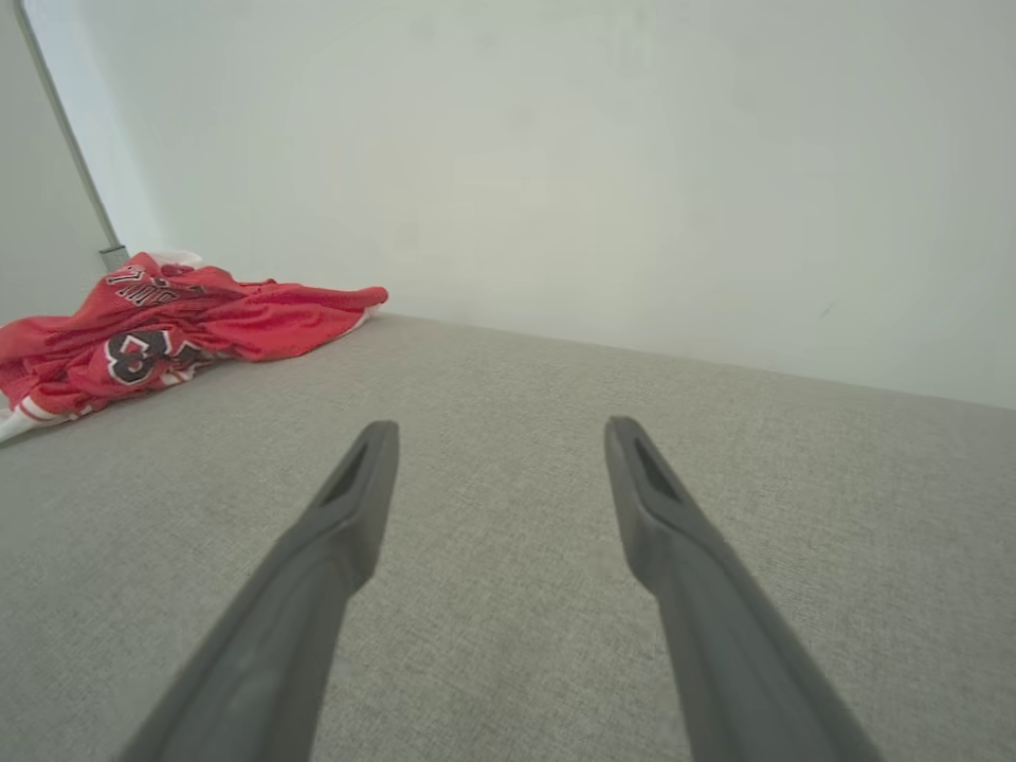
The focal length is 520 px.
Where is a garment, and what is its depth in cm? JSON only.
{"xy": [169, 319], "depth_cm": 41.2}
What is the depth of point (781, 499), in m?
0.240
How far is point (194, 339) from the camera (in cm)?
42.4
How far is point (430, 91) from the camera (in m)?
0.579
